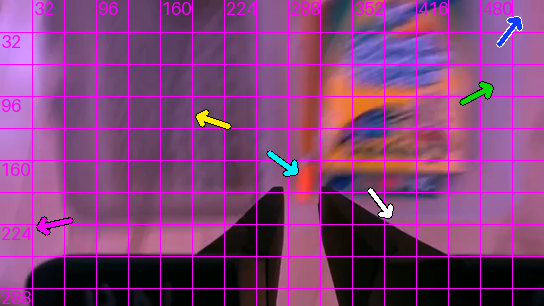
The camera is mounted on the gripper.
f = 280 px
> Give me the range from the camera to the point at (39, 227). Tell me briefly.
The depth is 0.253 m.
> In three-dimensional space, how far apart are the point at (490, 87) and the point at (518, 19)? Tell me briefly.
Just about 0.043 m.
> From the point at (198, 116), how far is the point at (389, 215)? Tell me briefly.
Roughly 0.157 m in a straight line.
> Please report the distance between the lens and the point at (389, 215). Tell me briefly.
0.186 m, roughly.
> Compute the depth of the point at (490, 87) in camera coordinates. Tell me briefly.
Roughly 0.172 m from the viewpoint.
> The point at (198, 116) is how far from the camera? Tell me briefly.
It's about 0.215 m away.
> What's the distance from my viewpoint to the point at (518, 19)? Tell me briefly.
The camera is 0.168 m from the point at (518, 19).
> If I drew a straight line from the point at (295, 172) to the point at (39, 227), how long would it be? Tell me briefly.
The distance is about 0.246 m.
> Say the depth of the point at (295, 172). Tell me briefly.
Estimated at 0.199 m.
